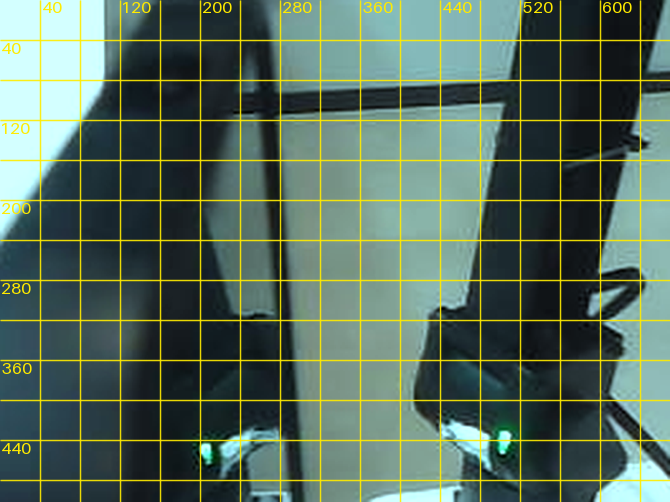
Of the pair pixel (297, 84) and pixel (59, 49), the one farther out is pixel (297, 84).
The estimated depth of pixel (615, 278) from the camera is 0.5 metres.
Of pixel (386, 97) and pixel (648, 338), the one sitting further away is pixel (386, 97).
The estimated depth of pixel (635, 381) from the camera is 1.8 metres.
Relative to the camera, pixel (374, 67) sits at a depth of 2.6 metres.
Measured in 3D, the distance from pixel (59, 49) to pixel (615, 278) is 0.7 metres.
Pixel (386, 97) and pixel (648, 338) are 0.9 metres apart.
